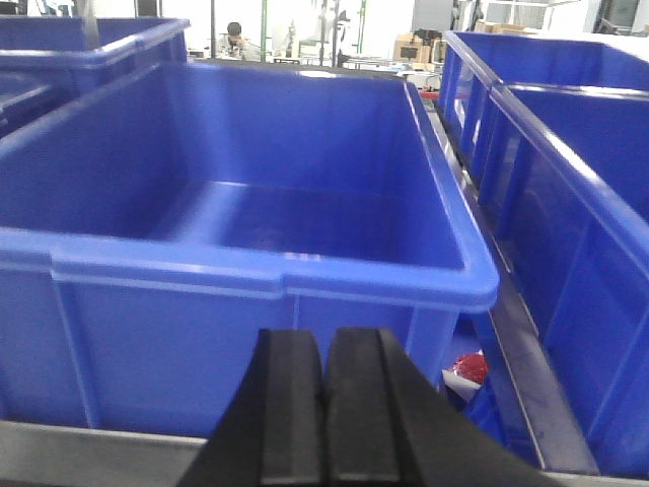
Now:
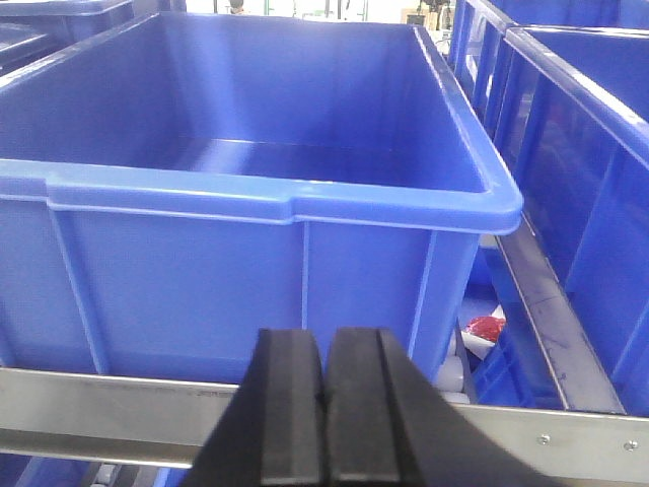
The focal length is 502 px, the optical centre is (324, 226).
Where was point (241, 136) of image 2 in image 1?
[236, 179]
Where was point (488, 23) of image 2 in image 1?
[475, 77]
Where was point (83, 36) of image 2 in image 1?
[86, 87]
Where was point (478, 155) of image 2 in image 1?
[458, 229]
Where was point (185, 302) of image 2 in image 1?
[178, 364]
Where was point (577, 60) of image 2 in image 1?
[558, 121]
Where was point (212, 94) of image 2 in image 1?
[209, 140]
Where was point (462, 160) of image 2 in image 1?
[444, 230]
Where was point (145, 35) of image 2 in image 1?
[146, 86]
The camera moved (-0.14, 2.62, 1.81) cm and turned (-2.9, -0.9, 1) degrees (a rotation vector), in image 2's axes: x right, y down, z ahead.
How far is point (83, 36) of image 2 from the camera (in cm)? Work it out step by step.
Same point in image 1: (86, 87)
Lens distortion: small
With the camera's turn undone = (86, 87) rotated by (2.9, 0.9, -1) degrees = (89, 65)
Disparity in y = 65 - 36 = 29 px
Pixels from centre = 65 - 226 = -161 px
Depth = (focal length * move down - pixels from centre * move ahead) / disparity = (502 * 2.62 - (-161) * 1.81) / 29 = (1315.24 - (-291.41)) / 29 = 1606.65 / 29 = 55.4 cm
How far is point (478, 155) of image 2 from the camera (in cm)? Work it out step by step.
Same point in image 1: (458, 229)
Lens distortion: small
With the camera's turn undone = (458, 229) rotated by (2.9, 0.9, -1) degrees = (466, 201)
Disparity in y = 201 - 155 = 46 px
Pixels from centre = 201 - 226 = -25 px
Depth = (focal length * move down - pixels from centre * move ahead) / disparity = (502 * 2.62 - (-25) * 1.81) / 46 = (1315.24 - (-45.25)) / 46 = 1360.49 / 46 = 29.6 cm
